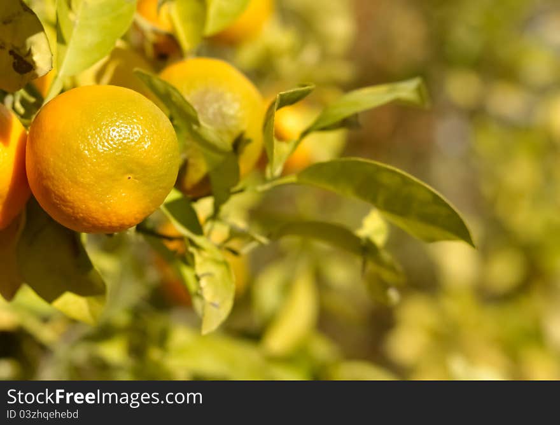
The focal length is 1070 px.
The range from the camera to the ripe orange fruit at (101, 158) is 0.388 m.
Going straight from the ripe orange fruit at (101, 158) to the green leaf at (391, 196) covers 0.123 m.
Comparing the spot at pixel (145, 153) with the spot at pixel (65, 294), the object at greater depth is the spot at pixel (65, 294).
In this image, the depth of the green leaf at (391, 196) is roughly 0.441 m.
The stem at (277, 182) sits 0.456 m from the camera.
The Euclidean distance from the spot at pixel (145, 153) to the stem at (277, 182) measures 0.082 m.
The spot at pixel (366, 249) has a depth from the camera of 0.474 m.
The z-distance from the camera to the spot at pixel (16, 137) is 0.403 m.
